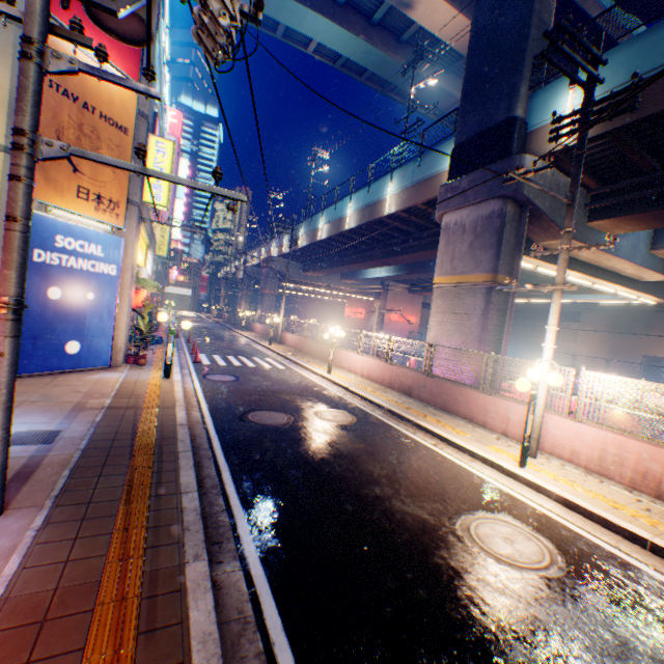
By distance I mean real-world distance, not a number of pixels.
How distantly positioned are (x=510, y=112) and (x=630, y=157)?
4185 millimetres

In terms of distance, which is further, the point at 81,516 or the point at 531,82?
the point at 531,82

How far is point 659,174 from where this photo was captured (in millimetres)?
11172

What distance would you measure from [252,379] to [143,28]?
11059mm

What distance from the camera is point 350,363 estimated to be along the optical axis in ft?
57.4

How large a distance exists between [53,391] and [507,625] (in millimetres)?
10063

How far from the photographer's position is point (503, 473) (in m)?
7.23

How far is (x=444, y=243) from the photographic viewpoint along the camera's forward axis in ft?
47.4

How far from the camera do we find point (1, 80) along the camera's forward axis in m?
7.95

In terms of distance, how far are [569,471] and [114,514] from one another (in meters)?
8.68

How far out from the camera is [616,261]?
15.3 metres

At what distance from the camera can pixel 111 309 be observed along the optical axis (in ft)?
36.0

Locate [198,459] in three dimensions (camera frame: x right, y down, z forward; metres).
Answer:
(-2.46, 2.34, 6.12)

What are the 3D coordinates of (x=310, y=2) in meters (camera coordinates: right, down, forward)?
(-1.43, -22.17, 22.34)

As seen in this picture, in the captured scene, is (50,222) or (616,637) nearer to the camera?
(616,637)

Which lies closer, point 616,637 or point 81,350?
point 616,637

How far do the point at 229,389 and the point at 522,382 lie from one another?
8856 mm

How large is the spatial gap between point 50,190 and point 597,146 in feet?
55.5

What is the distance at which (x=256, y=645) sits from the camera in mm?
2877

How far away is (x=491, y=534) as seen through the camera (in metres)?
4.99

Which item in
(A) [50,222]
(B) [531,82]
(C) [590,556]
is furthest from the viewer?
(B) [531,82]

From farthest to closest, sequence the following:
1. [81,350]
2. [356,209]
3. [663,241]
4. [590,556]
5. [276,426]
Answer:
1. [356,209]
2. [663,241]
3. [81,350]
4. [276,426]
5. [590,556]

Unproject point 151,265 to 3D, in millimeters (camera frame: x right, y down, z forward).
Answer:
(-13114, -4875, 24188)
